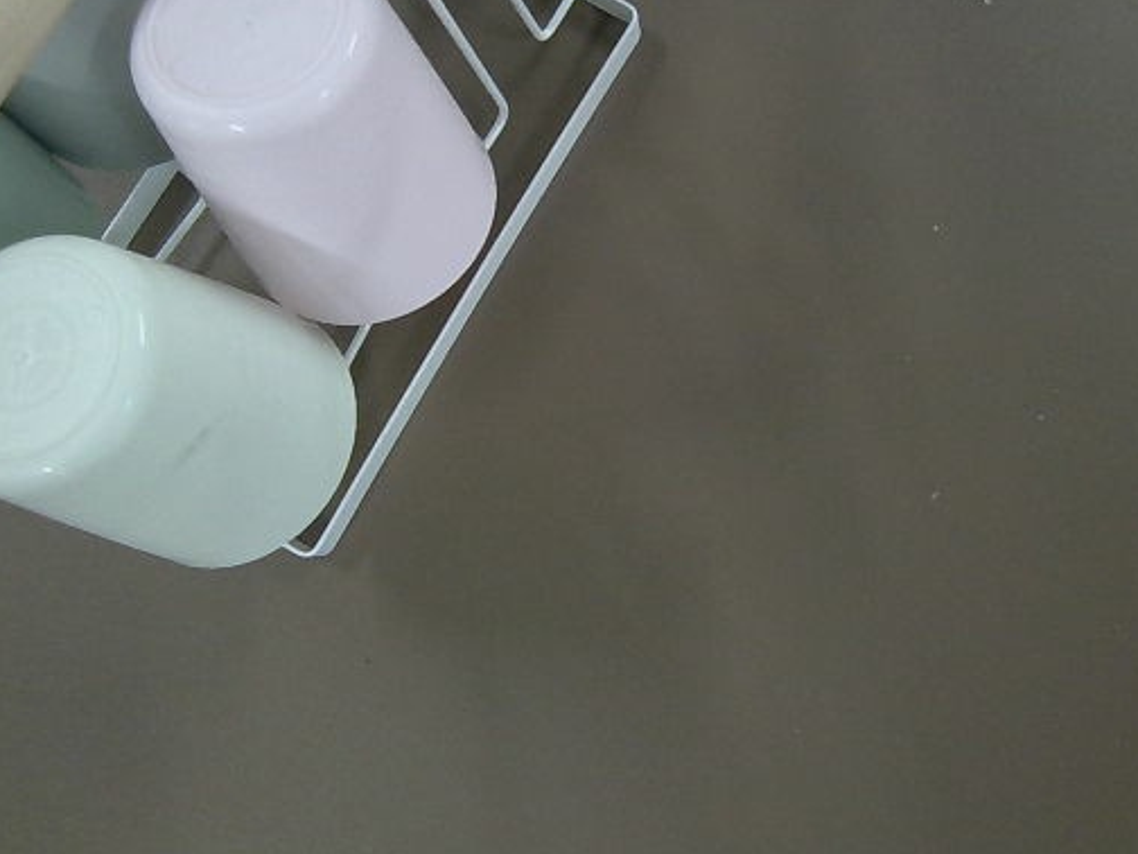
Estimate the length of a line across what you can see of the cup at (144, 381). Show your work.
Physical span ≈ 6.2 cm
Edges: (94, 531), (181, 272)
Span in pixels = √((181 - 94)² + (531 - 272)²) = 273 px
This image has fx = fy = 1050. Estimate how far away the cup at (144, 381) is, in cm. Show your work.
Distance from the camera = focal length × physical span / span in pixels = 1050 × 6.2 / 273 = 23.8 cm
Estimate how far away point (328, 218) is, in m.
0.254
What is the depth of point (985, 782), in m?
0.344
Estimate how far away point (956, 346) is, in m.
0.370
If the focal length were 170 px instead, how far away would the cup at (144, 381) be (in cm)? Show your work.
Distance from the camera = focal length × physical span / span in pixels = 170 × 6.2 / 273 = 3.9 cm
